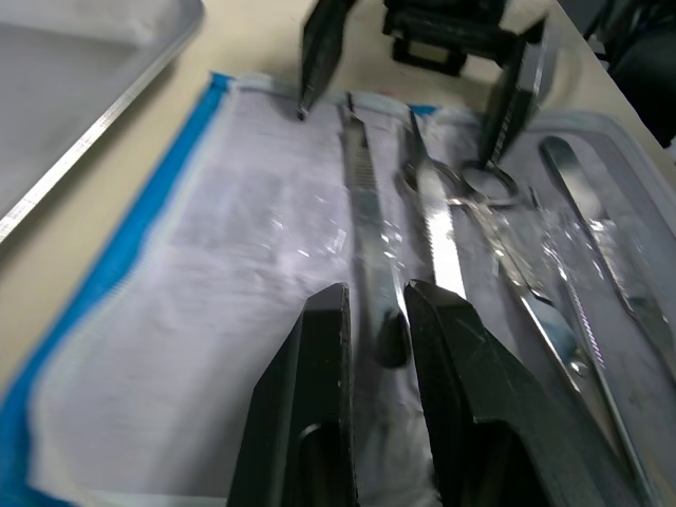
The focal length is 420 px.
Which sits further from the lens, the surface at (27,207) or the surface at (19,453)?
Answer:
the surface at (27,207)
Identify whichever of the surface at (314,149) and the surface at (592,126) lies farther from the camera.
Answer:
the surface at (592,126)
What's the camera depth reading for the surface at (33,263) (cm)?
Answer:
11.7cm
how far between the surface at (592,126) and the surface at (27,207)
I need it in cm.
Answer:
21.2cm
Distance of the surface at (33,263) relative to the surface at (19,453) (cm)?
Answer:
5.6cm
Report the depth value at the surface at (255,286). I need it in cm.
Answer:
10.6cm
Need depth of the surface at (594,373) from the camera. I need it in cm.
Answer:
10.3cm
